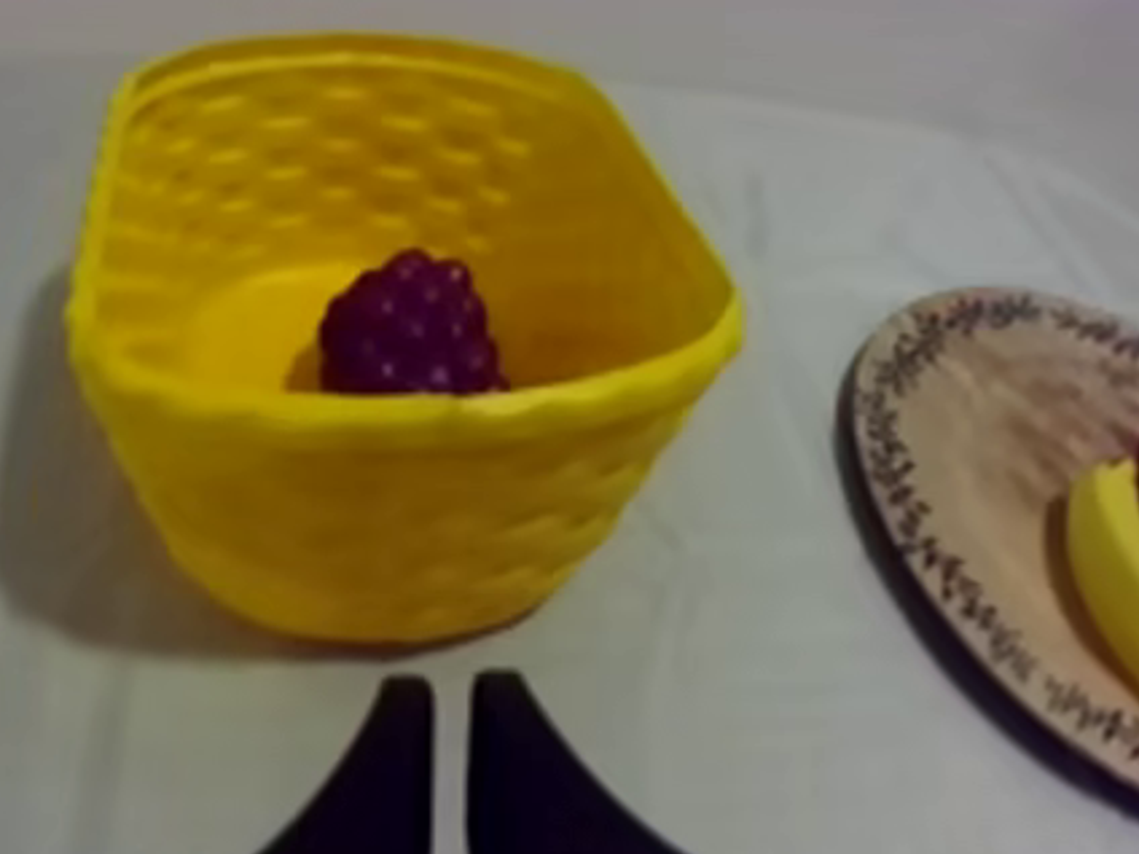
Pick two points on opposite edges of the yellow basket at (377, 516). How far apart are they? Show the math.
True size ≈ 17.9 cm
Opposite edges: (71, 338), (740, 338)
Size in the image = 740 - 71 = 669 px
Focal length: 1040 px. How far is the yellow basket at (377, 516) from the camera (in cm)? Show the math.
Distance from the camera = focal length · true size / size in the image = 1040 · 17.9 / 669 = 27.8 cm
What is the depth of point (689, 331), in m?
0.308
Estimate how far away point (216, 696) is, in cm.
31.4
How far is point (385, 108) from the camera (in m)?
0.423
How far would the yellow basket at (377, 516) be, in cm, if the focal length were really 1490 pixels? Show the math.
Distance from the camera = focal length · true size / size in the image = 1490 · 17.9 / 669 = 39.9 cm
